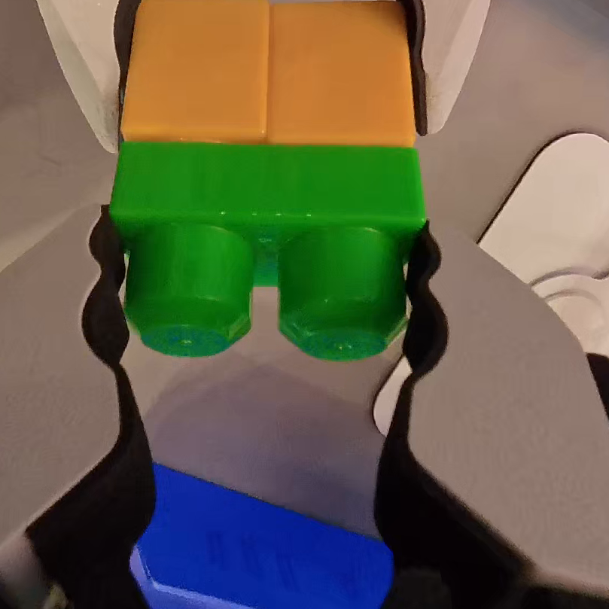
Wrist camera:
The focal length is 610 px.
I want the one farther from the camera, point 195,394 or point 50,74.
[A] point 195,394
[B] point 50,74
[A] point 195,394

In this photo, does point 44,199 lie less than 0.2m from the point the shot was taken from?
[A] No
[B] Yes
[A] No

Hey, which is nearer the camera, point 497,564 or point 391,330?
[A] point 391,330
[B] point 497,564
[B] point 497,564

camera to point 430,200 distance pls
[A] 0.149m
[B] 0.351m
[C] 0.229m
[B] 0.351m

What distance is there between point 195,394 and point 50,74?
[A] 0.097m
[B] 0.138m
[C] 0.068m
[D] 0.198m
[D] 0.198m

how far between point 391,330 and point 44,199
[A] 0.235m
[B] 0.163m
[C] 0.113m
[A] 0.235m

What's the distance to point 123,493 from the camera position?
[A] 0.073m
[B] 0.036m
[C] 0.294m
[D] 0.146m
[A] 0.073m

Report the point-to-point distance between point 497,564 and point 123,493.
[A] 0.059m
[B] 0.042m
[B] 0.042m

